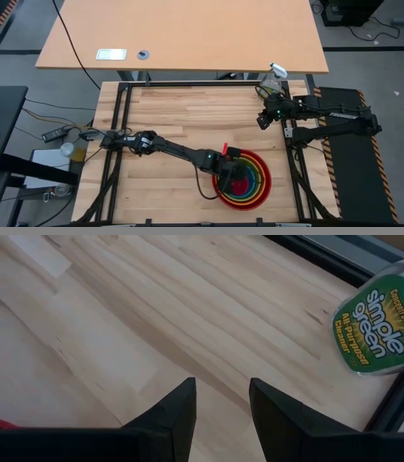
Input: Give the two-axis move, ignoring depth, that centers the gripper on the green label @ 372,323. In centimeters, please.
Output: right by 17.6, up by 0.4
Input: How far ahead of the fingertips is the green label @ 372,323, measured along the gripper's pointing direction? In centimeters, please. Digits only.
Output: 12.5
